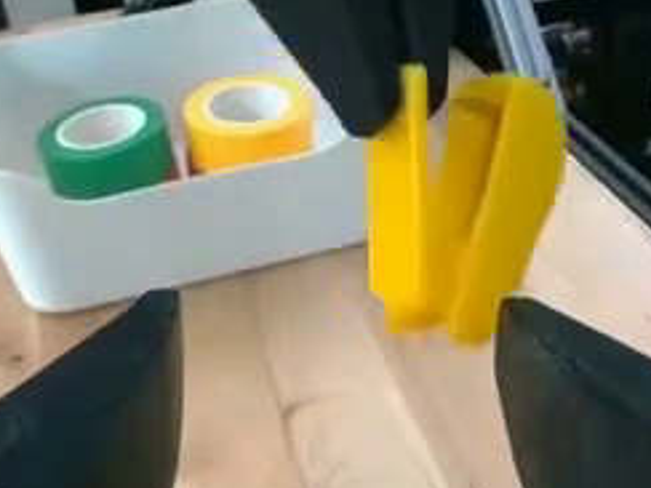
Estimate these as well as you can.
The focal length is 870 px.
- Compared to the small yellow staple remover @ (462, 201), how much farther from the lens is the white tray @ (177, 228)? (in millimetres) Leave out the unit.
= 230
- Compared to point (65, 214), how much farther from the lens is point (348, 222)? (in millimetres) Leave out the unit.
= 52
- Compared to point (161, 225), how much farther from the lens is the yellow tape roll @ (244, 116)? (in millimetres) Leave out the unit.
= 55
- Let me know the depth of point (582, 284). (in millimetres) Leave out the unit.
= 377
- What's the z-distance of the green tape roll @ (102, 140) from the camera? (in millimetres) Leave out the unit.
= 404
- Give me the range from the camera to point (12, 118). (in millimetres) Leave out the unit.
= 429
